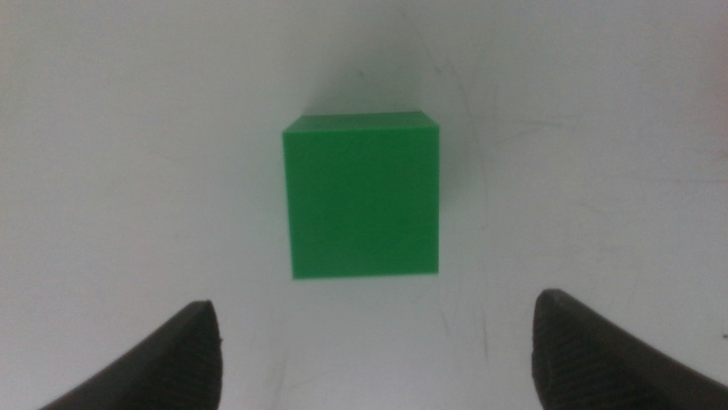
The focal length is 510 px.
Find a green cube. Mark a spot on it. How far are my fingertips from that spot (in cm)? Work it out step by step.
Where the fingertips would meet: pixel (385, 331), depth ≈ 11.9 cm
Green cube: pixel (362, 157), depth ≈ 15.7 cm
Ahead = object depth - fingertip depth = 15.7 - 11.9 = 3.8 cm
Right of the fingertips ≈ -0.6 cm
Down from the fingertips ≈ -4.4 cm
Distance = √(ahead² + right² + down²) = √(3.8² + (-0.6)² + (-4.4)²) = 5.8 cm
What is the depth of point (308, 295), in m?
0.22
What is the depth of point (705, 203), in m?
0.21
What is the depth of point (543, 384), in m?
0.11
